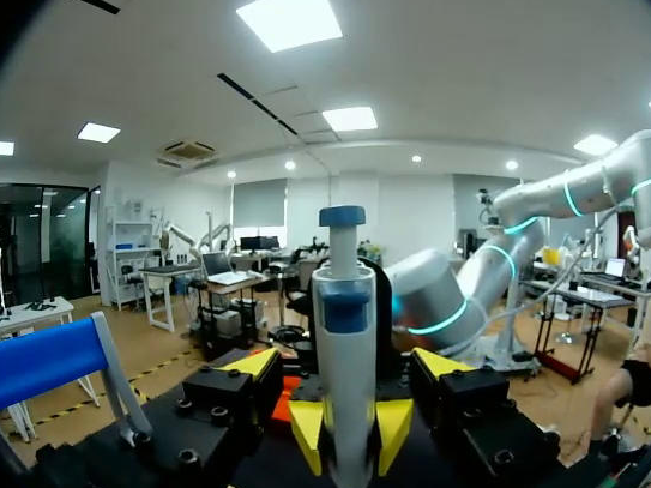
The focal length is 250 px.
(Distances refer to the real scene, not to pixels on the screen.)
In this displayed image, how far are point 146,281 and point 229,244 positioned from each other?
50.75 inches

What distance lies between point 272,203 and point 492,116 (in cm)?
479.6

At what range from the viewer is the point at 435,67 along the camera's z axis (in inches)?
65.79

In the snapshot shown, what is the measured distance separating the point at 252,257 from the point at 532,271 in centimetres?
559.8

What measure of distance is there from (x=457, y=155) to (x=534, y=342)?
10.072 ft

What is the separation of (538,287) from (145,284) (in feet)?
14.595

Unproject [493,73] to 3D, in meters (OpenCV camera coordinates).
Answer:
(1.436, -1.552, 1.507)

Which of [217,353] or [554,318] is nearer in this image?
[217,353]

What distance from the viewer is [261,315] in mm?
3047

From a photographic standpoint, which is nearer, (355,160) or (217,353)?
(217,353)

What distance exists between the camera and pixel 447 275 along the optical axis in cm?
31.9

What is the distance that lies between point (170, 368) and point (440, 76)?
140.53 inches

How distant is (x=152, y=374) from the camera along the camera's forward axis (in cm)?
158.8

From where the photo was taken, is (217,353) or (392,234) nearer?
(217,353)

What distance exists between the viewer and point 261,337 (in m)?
2.635

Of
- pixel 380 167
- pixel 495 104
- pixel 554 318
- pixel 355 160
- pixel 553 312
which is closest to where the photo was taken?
pixel 553 312

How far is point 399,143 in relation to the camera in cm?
341.9

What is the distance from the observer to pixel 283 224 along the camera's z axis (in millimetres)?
5751

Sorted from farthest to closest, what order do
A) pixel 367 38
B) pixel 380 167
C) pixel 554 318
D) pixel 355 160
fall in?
pixel 380 167
pixel 355 160
pixel 554 318
pixel 367 38

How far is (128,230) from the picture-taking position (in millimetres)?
3586

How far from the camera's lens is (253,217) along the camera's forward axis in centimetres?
595.8

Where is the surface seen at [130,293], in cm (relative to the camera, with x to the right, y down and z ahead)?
(-336.2, 77.5, 334.4)

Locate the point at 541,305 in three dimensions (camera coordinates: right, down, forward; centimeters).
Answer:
(376.1, 103.3, 317.5)
